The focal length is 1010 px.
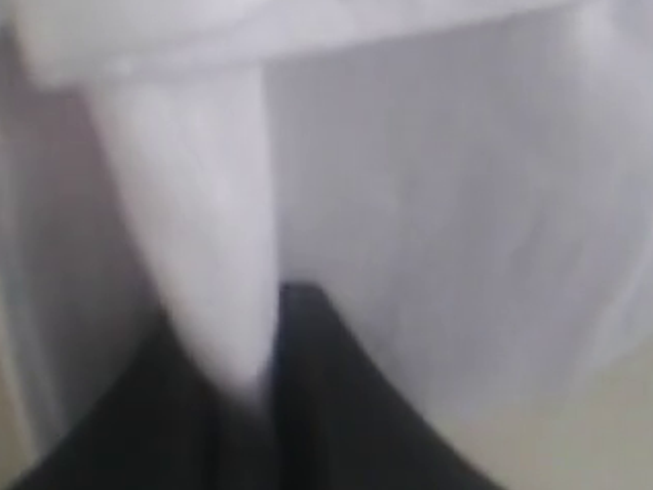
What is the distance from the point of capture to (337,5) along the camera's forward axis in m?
0.135

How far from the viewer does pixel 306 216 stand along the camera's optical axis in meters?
0.143

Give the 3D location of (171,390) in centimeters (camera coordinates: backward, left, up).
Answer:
(-10.2, 1.6, -1.5)

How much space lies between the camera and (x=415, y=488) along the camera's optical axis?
0.268 ft

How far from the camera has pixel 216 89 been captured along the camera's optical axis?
0.411 feet

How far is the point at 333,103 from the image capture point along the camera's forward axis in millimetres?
140

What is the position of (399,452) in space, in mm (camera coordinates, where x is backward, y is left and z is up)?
(-88, -6, -17)

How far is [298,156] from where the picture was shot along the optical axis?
13.9 centimetres

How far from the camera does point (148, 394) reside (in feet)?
0.331

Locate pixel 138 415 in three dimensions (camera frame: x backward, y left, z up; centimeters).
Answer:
(-9.7, 1.8, -1.6)

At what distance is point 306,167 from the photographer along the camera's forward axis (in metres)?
0.141

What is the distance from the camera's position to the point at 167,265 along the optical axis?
4.92 inches
